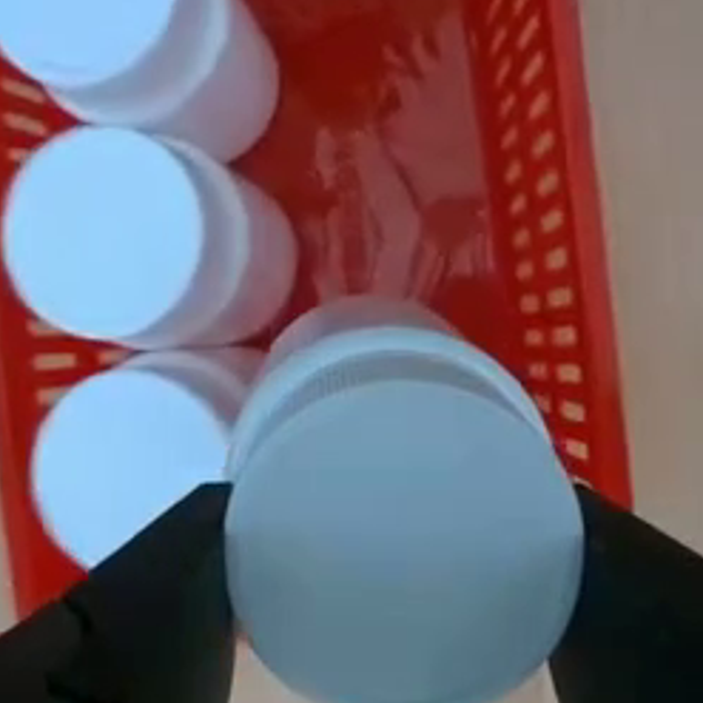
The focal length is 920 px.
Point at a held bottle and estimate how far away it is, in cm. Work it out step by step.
Position in the image: (399, 536)
Edge pixels: (226, 513), (579, 513)
Span in the image = 579 − 226 = 353 px
Physical span ≈ 3.4 cm
Distance = focal length × physical span ÷ span in the image = 920 × 3.4 ÷ 353 = 8.9 cm
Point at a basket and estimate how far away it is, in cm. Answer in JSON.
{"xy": [533, 194], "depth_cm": 17.9}
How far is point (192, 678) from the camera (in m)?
0.080
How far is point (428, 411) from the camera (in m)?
0.089
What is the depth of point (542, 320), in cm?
18.2
